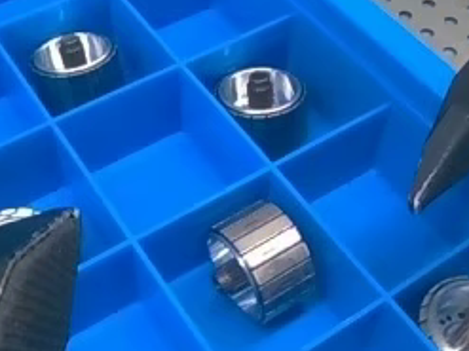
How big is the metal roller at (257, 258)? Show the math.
Real size ≈ 3.3 cm
Opposite edges: (233, 217), (287, 308)
Apparent size = √((287 − 233)² + (308 − 217)²) = 106 px
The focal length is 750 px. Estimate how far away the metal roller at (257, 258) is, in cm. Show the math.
Depth = focal length × real size ÷ apparent size = 750 × 3.3 ÷ 106 = 23.3 cm
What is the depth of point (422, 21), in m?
0.33
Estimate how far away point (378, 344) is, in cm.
22.2
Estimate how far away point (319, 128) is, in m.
0.29
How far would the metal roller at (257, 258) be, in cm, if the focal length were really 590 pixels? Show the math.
Depth = focal length × real size ÷ apparent size = 590 × 3.3 ÷ 106 = 18.4 cm
